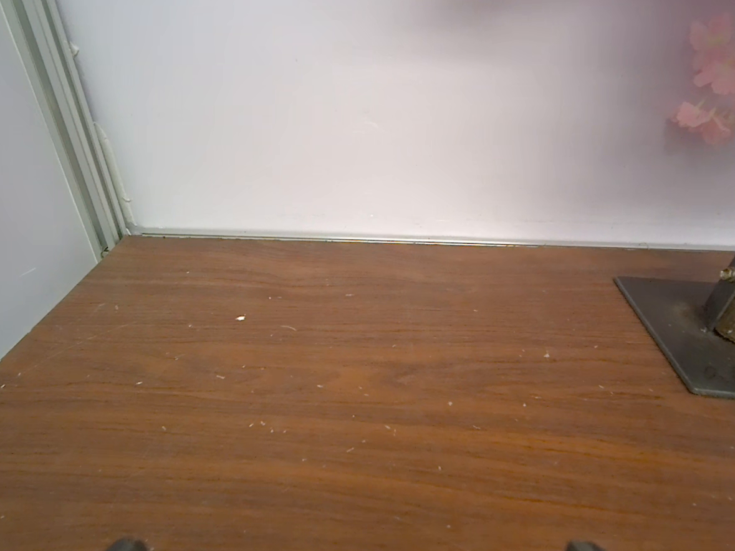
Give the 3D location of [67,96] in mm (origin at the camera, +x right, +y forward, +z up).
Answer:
(-278, 390, 154)

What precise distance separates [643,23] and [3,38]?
21.14 inches

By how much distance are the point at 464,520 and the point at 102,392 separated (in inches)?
9.36

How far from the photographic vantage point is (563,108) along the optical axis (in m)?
0.43

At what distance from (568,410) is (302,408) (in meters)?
0.17

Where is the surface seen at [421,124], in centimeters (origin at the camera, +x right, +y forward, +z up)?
(5.4, 43.4, 14.0)

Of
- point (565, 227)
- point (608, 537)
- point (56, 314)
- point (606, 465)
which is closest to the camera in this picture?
point (608, 537)

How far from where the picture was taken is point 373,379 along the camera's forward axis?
280 mm

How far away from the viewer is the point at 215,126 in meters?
0.43

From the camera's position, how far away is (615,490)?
0.719 feet

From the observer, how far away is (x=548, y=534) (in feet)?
0.65

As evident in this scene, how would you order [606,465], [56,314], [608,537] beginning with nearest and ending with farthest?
[608,537] → [606,465] → [56,314]

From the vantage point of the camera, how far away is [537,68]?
1.345 ft

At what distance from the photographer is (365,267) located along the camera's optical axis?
398mm

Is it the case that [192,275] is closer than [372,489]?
No

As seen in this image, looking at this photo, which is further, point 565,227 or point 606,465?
point 565,227

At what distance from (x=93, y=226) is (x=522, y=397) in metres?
0.43

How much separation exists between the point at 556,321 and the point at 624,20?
0.26 meters

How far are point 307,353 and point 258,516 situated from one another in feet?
0.38

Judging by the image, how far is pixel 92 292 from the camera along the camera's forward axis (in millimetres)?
367

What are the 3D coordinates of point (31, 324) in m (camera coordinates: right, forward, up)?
(-0.298, 0.360, -0.041)

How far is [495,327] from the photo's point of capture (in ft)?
1.07

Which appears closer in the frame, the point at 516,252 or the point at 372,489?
the point at 372,489
